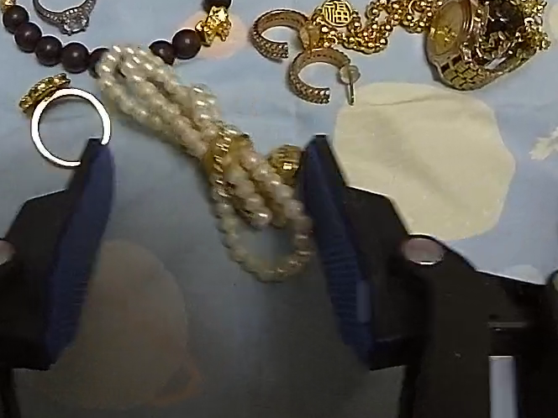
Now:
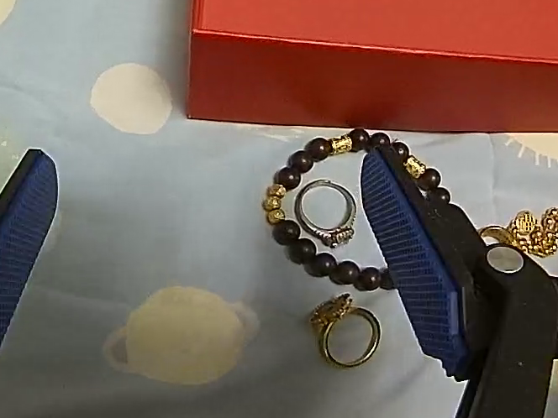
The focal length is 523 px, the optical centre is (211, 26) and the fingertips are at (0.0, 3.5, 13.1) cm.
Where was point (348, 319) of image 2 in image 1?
[65, 105]
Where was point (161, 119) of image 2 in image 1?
out of view
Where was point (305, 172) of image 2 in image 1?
out of view
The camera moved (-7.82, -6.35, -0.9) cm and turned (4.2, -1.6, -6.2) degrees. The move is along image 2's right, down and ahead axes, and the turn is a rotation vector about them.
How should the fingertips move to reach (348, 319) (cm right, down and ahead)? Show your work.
In image 1: (65, 105)
Lens distortion: too large to triangulate
Depth by eye ≈ 14.1 cm
Right of the camera ≈ 4.3 cm
Down from the camera ≈ 9.2 cm
From the fingertips = (right, down, depth) − fingertips = (4.3, 9.2, 14.1) − (0.0, 3.5, 13.1) = (4.3, 5.7, 1.0) cm
Is that point where the fingertips would close? no
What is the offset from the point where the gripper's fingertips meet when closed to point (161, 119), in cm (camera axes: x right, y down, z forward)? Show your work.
In image 1: out of view, so can't triangulate
Depth by eye ≈ 18.2 cm
Right of the camera = (x − centre x) × depth ÷ focal length = (161 − 211) × 18.2 ÷ 523 = -1.7 cm
Down from the camera = (y − centre y) × depth ÷ focal length = (119 − 26) × 18.2 ÷ 523 = 3.2 cm
From the fingertips = (right, down, depth) − fingertips = (-1.7, 3.2, 18.2) − (0.0, 3.5, 13.1) = (-1.7, -0.3, 5.1) cm
Is that point where the fingertips would close? no
